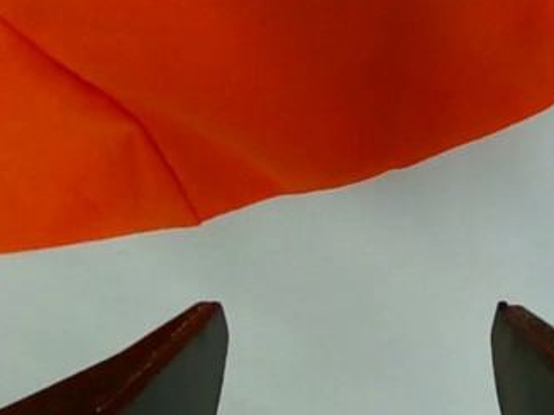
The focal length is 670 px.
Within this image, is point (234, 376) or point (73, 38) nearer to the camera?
point (73, 38)

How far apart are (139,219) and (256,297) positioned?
66 millimetres

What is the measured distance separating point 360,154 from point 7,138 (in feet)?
0.369

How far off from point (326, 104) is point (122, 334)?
0.458 feet

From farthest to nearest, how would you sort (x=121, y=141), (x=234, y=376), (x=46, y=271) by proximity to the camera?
(x=234, y=376)
(x=46, y=271)
(x=121, y=141)

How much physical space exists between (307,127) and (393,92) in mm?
31

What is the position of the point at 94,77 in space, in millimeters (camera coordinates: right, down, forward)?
(-53, -38, 204)

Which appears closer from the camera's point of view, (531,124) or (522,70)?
(522,70)

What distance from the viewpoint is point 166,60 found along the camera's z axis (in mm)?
201

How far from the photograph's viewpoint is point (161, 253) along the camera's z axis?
26.2cm

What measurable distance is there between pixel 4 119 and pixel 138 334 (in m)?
0.115

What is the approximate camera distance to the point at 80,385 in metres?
0.099

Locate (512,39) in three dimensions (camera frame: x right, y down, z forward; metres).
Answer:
(0.075, -0.054, 0.207)

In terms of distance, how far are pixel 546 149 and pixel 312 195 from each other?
0.091 metres

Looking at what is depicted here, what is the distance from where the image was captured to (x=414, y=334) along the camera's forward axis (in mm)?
312

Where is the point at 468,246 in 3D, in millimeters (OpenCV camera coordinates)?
(81, 17, 276)

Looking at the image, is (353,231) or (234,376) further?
(234,376)

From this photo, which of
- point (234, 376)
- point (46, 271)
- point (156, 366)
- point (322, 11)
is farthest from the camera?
point (234, 376)

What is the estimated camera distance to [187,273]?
270mm

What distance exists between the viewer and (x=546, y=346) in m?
0.106

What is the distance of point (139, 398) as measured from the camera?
96 mm

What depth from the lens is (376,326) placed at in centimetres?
30.5

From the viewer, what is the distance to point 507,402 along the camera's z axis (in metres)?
0.128
